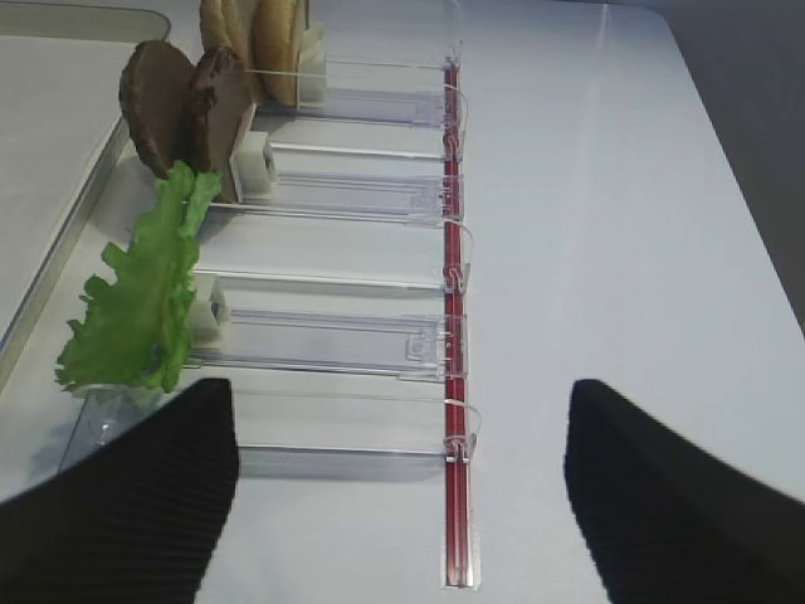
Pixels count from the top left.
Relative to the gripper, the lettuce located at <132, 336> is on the left.
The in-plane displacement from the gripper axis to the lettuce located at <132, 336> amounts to 0.107 meters to the left and 0.042 meters down.
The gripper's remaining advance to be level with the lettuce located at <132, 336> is 0.116 meters.
